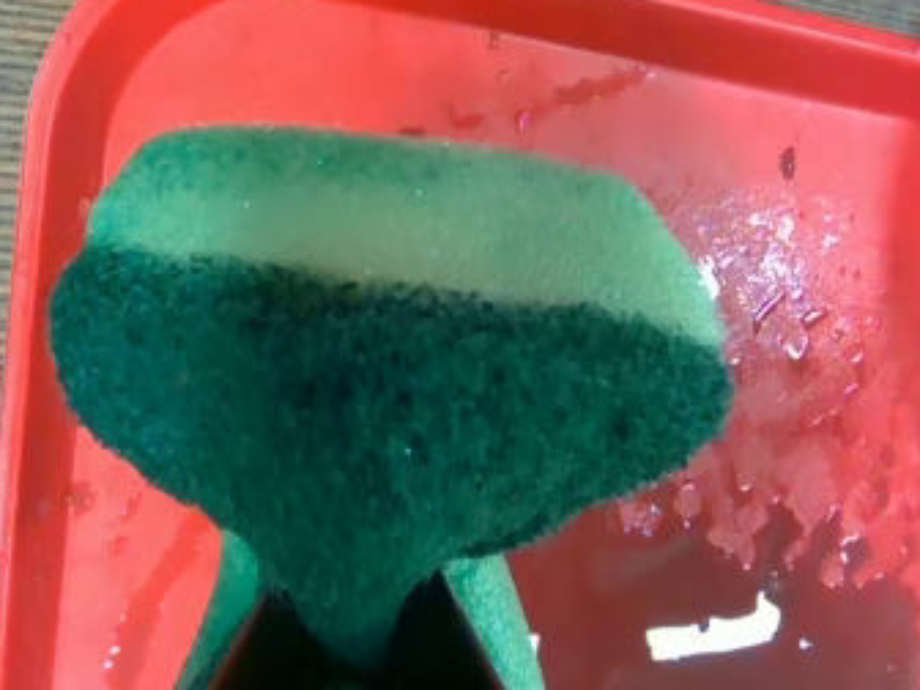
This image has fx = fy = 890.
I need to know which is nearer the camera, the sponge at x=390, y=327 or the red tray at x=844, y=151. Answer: the sponge
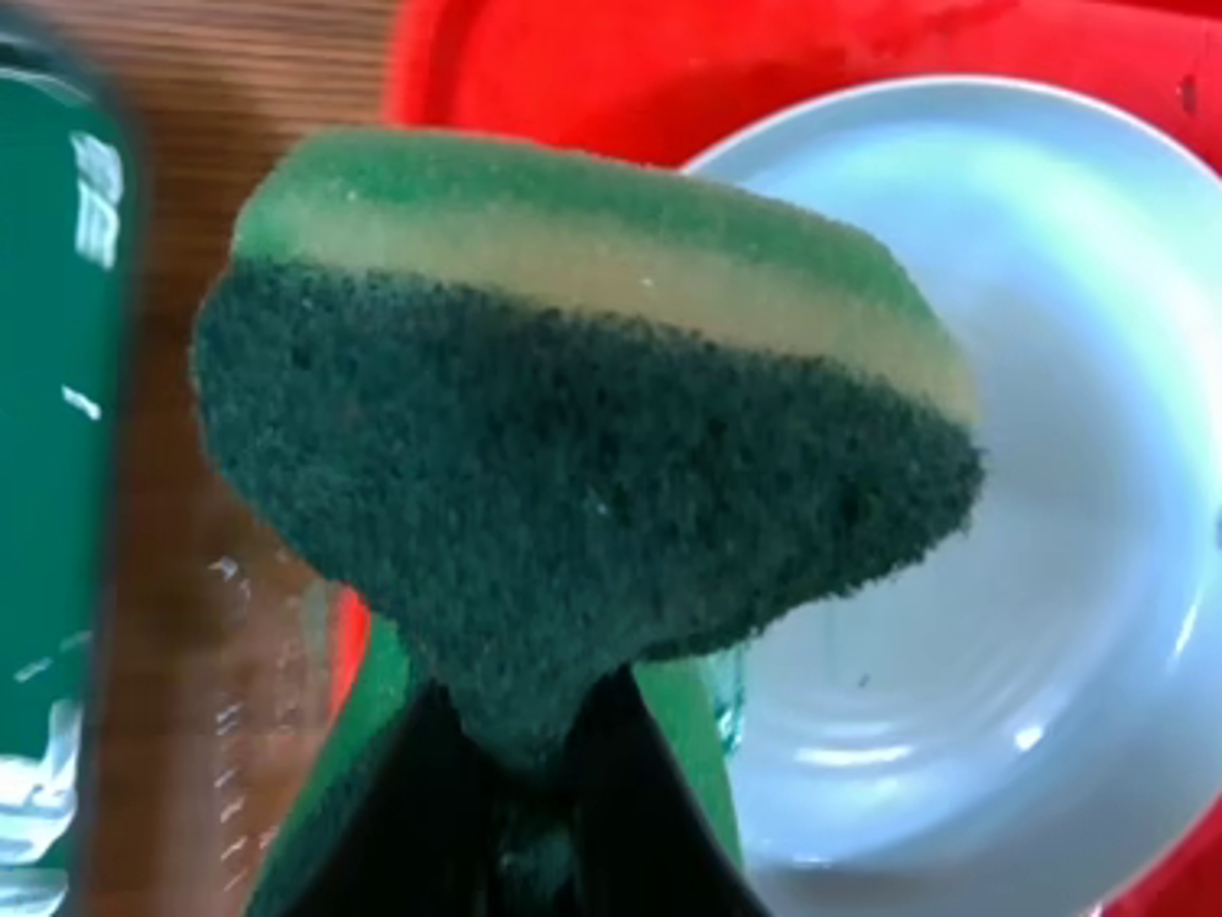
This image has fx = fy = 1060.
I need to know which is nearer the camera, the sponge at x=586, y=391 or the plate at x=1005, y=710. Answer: the sponge
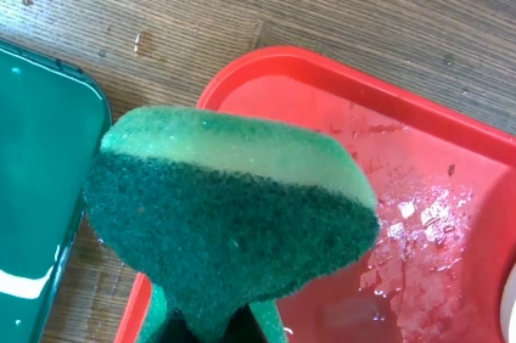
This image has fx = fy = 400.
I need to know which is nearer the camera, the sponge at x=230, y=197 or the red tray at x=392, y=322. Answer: the sponge
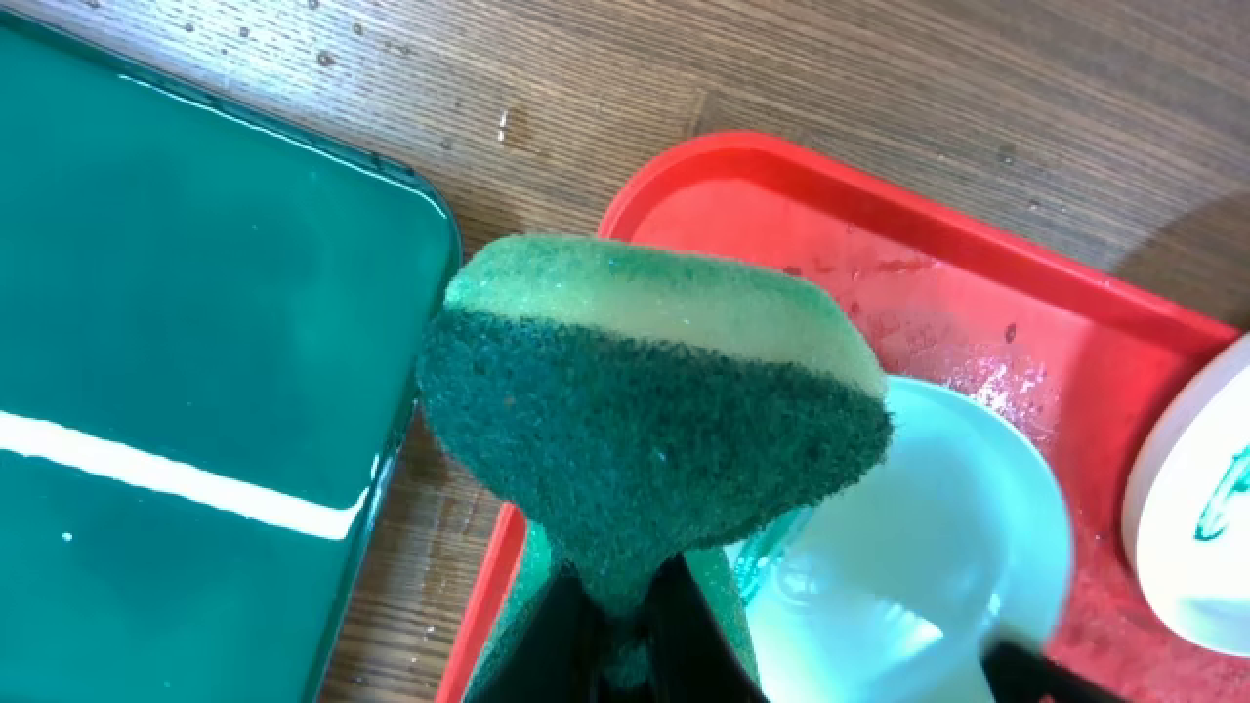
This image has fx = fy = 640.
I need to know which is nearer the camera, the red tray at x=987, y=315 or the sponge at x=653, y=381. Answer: the sponge
